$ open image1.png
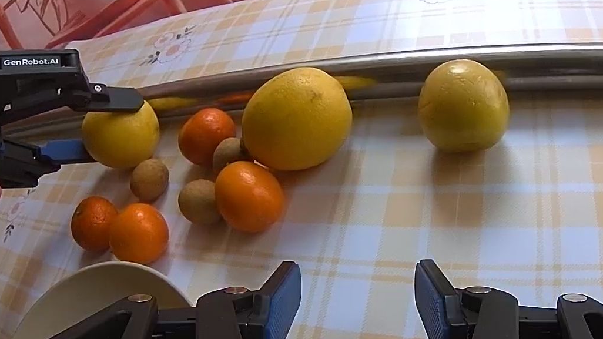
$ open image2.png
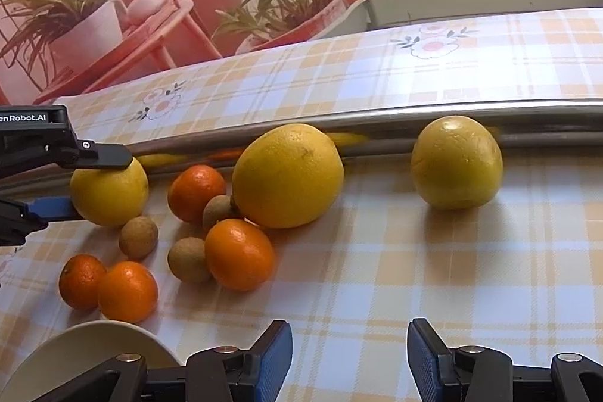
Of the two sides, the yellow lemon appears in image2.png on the left.
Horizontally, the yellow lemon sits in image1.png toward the left.
